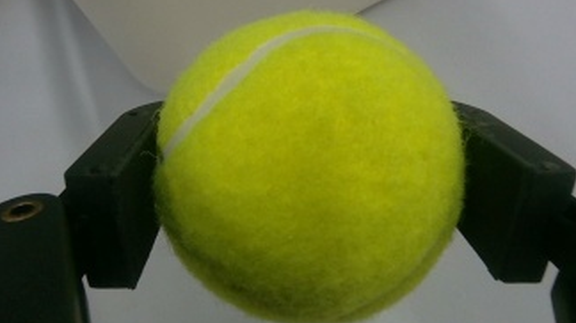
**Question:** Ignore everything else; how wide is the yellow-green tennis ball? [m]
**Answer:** 0.065 m

